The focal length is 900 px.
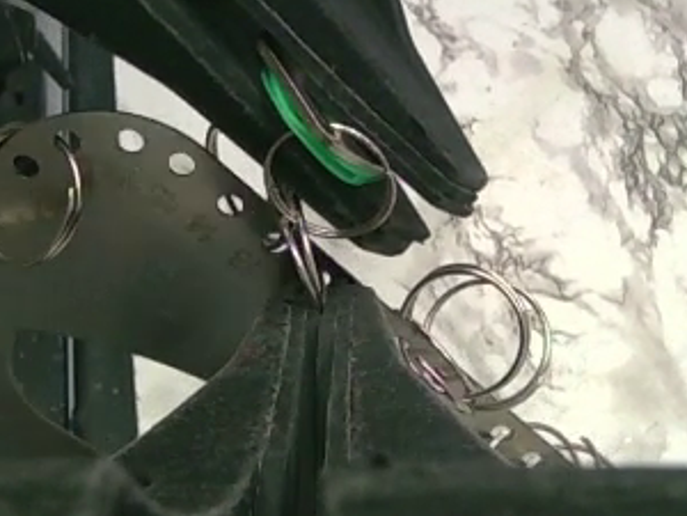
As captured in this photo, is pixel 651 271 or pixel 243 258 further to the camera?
pixel 651 271

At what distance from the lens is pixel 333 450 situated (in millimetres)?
82

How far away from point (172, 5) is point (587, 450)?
0.341 metres

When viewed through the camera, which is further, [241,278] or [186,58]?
[241,278]

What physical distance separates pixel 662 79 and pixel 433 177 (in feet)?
1.681

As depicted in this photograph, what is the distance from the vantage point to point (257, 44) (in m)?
0.122

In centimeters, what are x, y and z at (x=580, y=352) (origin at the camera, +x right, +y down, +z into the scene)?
(11.8, 4.6, 45.0)

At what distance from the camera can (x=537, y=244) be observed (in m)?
0.496

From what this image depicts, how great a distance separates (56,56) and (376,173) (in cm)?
53.2

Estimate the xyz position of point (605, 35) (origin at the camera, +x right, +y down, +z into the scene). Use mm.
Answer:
(186, -157, 620)

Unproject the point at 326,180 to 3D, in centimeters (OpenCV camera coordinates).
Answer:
(-0.2, -1.1, 12.8)

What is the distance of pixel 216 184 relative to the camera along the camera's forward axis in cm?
14.5

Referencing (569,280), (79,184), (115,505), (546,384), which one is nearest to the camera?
(115,505)

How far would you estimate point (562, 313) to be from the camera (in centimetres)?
46.6

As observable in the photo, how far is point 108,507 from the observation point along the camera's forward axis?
0.127ft

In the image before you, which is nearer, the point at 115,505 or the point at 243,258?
the point at 115,505

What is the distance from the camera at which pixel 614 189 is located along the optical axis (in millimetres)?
523

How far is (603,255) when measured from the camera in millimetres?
490

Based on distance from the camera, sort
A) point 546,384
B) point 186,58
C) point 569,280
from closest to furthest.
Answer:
point 186,58 → point 546,384 → point 569,280

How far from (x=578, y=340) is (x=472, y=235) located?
8.6 centimetres

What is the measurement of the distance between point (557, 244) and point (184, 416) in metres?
0.426

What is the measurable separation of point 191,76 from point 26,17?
366mm

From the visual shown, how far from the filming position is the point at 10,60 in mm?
449
